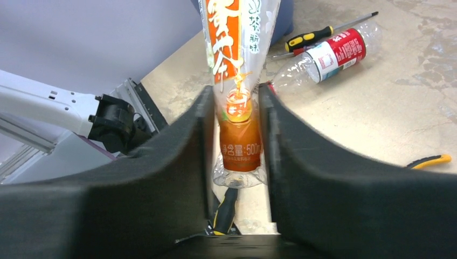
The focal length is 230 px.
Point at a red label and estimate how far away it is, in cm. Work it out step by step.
Location: (346, 43)
Edges: (334, 53), (363, 40)
Size in the image = sqrt((363 - 334)^2 + (53 - 40)^2) = 32 px
True size ≈ 4.9 cm
Distance from the camera = focal length * true size / size in the image = 230 * 4.9 / 32 = 35.2 cm
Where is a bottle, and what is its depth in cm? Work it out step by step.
Location: (319, 63)
Edges: (271, 81), (381, 34)
Size in the image = sqrt((381 - 271)^2 + (81 - 34)^2) = 120 px
True size ≈ 19.8 cm
Distance from the camera = focal length * true size / size in the image = 230 * 19.8 / 120 = 38.0 cm
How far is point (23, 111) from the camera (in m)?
0.354
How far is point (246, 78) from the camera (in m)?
0.113
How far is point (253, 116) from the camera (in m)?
0.116
